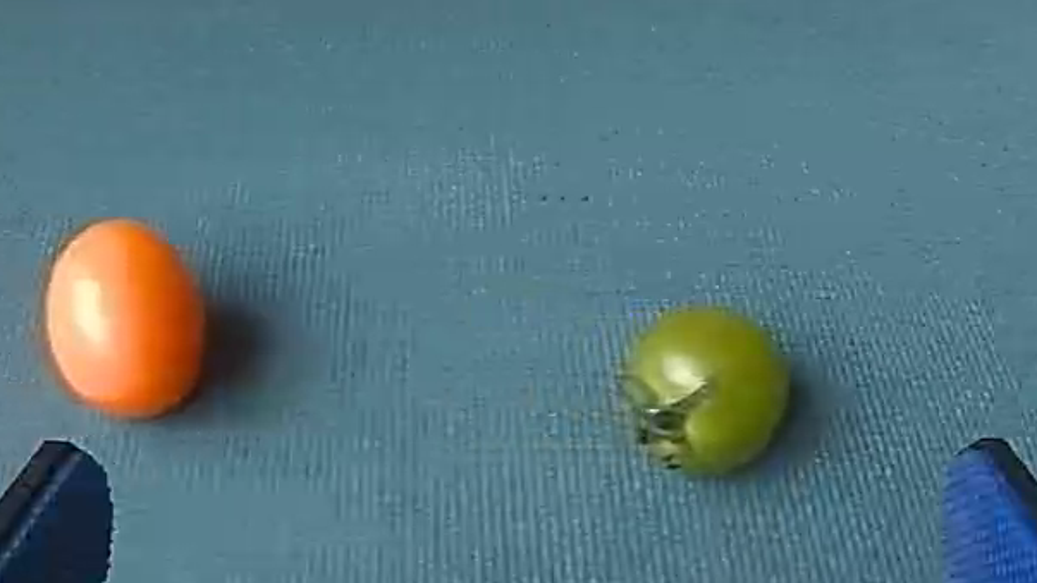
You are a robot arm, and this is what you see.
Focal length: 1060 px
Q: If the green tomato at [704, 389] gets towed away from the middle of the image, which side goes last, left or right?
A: left
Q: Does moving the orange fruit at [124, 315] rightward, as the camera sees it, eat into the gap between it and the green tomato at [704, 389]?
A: yes
